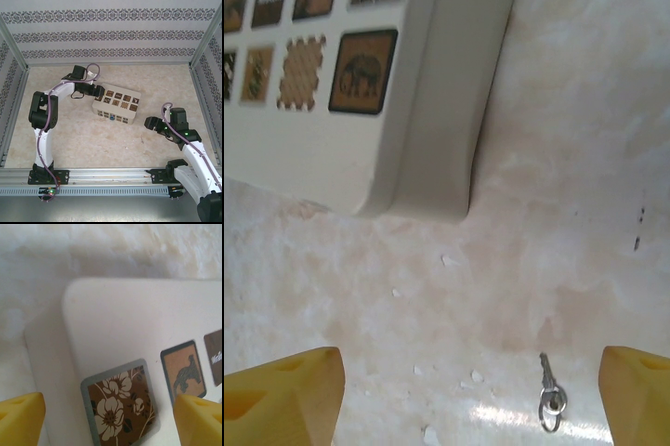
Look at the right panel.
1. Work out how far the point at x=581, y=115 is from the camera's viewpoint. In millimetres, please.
192mm.
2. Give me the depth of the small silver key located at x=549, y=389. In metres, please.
0.190m.
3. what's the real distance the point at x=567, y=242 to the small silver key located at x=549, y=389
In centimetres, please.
8.0cm.
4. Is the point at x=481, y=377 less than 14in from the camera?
Yep.
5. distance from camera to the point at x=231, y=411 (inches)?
2.9in.
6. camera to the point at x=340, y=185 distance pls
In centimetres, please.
17.4cm.
